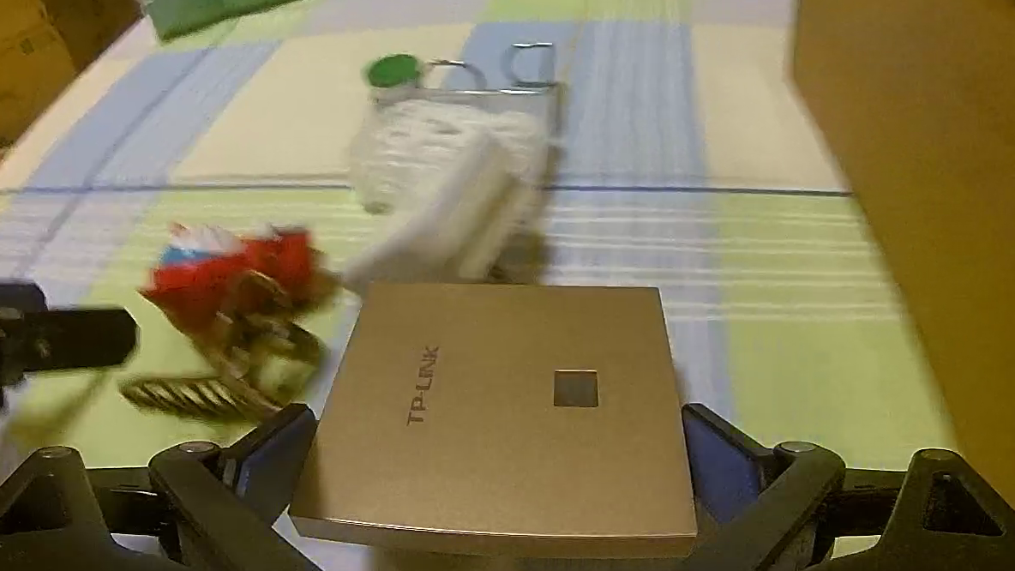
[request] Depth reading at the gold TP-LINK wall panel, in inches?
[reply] 5.4
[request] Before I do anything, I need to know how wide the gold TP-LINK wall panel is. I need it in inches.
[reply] 3.0
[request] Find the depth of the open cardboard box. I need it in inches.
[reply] 6.3
